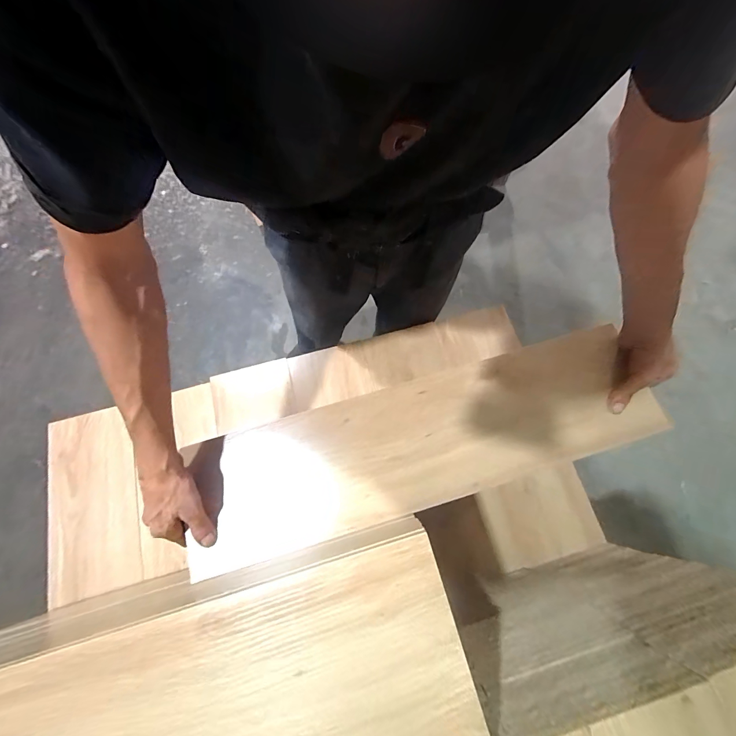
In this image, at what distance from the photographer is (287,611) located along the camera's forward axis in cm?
30.0

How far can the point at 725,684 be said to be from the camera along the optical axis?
0.283m

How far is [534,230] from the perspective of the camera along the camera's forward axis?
1.350 m

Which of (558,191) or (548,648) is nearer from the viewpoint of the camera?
(548,648)

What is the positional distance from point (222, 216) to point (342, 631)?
69.34 inches

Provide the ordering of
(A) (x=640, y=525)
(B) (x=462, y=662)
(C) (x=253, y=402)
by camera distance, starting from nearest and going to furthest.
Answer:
(B) (x=462, y=662) → (C) (x=253, y=402) → (A) (x=640, y=525)

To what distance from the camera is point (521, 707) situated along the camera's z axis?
1.026 ft

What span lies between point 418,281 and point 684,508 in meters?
1.231

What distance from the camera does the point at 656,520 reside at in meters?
1.105

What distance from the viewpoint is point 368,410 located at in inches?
18.82

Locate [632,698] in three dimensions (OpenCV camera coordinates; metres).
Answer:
(0.227, 0.284, 0.282)

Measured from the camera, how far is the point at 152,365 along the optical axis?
36.0 centimetres

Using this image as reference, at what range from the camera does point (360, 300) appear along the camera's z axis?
2.447ft

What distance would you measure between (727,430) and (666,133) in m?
1.344

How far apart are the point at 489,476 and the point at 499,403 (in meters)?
0.105

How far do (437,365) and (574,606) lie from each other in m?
0.454

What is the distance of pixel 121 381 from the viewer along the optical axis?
0.341 m

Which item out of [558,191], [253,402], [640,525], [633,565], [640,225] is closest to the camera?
[640,225]

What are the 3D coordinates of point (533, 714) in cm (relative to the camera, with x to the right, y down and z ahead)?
(15.2, 31.9, 30.1)

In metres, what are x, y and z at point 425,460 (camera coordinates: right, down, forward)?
(0.080, 0.129, 0.455)

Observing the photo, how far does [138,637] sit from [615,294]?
1369 millimetres

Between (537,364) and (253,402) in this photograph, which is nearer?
(537,364)

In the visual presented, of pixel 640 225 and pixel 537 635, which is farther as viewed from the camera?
pixel 537 635
